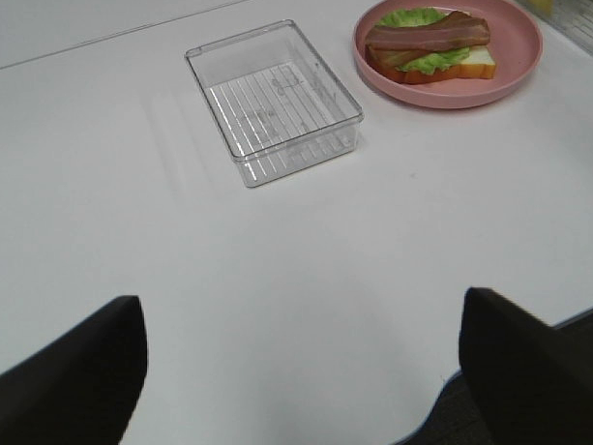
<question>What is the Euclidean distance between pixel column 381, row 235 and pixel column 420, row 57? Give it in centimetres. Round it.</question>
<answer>23 cm.</answer>
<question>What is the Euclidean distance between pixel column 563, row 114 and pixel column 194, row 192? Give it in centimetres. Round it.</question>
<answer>39 cm.</answer>
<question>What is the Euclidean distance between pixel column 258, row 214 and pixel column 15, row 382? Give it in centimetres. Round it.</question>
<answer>37 cm.</answer>
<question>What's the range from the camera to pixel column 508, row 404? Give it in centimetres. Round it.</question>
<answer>10 cm.</answer>
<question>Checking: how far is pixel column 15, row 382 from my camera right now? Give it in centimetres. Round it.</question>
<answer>8 cm.</answer>
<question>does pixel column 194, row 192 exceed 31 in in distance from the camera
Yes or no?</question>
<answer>No.</answer>
